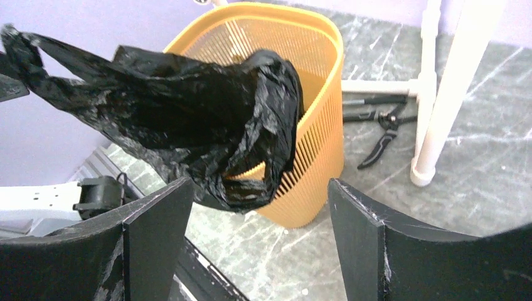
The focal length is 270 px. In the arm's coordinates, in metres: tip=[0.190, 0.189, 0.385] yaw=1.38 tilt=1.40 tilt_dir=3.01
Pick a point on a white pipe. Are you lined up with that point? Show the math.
White pipe: at (481, 14)
Spot straight below the gripper: (340, 265)
Error right in the picture ≈ 0.156 m
Error up in the picture ≈ 0.126 m
Picture right, in the arm's axes = (cos(yaw), sin(yaw)) = (cos(1.38), sin(1.38)) = (0.190, 0.982)
Picture up, in the arm's axes = (-sin(yaw), cos(yaw)) = (-0.982, 0.190)
Move = error right × picture right + error up × picture up = 0.156 × (0.190, 0.982) + 0.126 × (-0.982, 0.190) = (-0.094, 0.177) m
New position = tip + move = (0.190, 0.189) + (-0.094, 0.177) = (0.096, 0.366) m
Length of the move = √((-0.094)² + 0.177²) = 0.200 m
Lined up (within 0.02 m)? 0.200 ≥ 0.02, so no
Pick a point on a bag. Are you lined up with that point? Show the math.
Bag: at (198, 116)
Spot straight below the gripper: (340, 265)
Error right in the picture ≈ -0.121 m
Error up in the picture ≈ 0.143 m
Picture right, in the arm's axes = (cos(yaw), sin(yaw)) = (cos(1.38), sin(1.38)) = (0.190, 0.982)
Picture up, in the arm's axes = (-sin(yaw), cos(yaw)) = (-0.982, 0.190)
Move = error right × picture right + error up × picture up = -0.121 × (0.190, 0.982) + 0.143 × (-0.982, 0.190) = (-0.163, -0.092) m
New position = tip + move = (0.190, 0.189) + (-0.163, -0.092) = (0.027, 0.097) m
Length of the move = √((-0.163)² + (-0.092)²) = 0.187 m
Lined up (within 0.02 m)? 0.187 ≥ 0.02, so no
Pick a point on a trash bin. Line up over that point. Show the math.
Trash bin: at (243, 27)
Spot straight below the gripper: (340, 265)
Error right in the picture ≈ -0.077 m
Error up in the picture ≈ 0.307 m
Picture right, in the arm's axes = (cos(yaw), sin(yaw)) = (cos(1.38), sin(1.38)) = (0.190, 0.982)
Picture up, in the arm's axes = (-sin(yaw), cos(yaw)) = (-0.982, 0.190)
Move = error right × picture right + error up × picture up = -0.077 × (0.190, 0.982) + 0.307 × (-0.982, 0.190) = (-0.316, -0.017) m
New position = tip + move = (0.190, 0.189) + (-0.316, -0.017) = (-0.126, 0.172) m
Length of the move = √((-0.316)² + (-0.017)²) = 0.316 m
Lined up before the move (within 0.02 m)? 0.316 ≥ 0.02, so no
